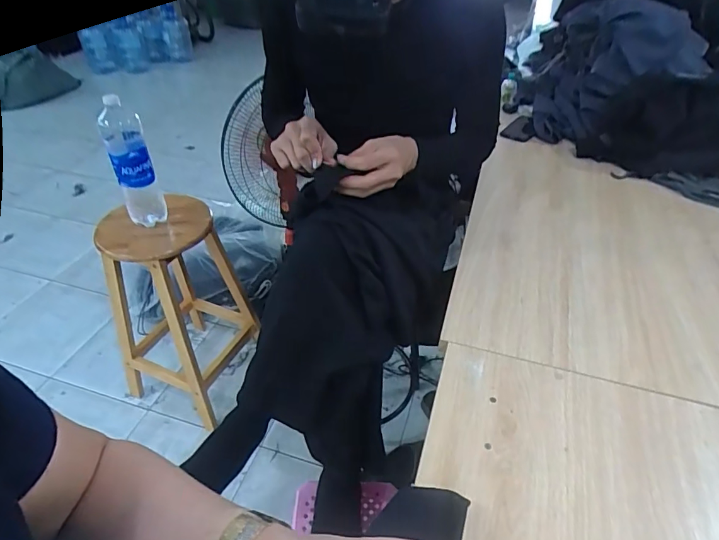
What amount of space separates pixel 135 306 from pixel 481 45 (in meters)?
1.383

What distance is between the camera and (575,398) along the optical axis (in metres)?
0.584

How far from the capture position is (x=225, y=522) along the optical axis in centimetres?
29.0

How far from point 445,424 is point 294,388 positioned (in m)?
0.315

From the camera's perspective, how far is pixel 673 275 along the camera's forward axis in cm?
75.8

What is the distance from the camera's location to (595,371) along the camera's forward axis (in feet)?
2.018

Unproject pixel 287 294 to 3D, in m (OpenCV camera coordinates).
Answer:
(-0.124, 0.042, 0.773)

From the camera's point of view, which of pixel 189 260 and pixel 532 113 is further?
pixel 189 260

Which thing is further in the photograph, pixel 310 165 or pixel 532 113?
pixel 532 113

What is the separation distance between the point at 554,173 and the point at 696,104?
318mm

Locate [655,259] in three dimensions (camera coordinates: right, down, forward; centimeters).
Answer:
(51.7, -1.8, 79.1)

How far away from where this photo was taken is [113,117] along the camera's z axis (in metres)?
0.956

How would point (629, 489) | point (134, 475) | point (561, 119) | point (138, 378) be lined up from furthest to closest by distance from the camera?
point (138, 378)
point (561, 119)
point (629, 489)
point (134, 475)

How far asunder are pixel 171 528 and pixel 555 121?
47.00 inches

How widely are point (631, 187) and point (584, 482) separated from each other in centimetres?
71.2

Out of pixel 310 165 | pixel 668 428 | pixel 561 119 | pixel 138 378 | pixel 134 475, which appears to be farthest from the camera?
pixel 138 378

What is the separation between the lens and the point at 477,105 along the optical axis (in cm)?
95.0

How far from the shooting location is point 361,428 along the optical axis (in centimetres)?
73.3

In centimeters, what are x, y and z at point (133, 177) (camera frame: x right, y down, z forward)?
(-50.5, -20.6, 101.0)

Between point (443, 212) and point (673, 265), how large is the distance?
1.319 ft

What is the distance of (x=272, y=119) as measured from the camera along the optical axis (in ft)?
3.068

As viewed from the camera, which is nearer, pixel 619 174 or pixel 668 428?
pixel 668 428

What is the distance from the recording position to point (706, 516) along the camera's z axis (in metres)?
0.471
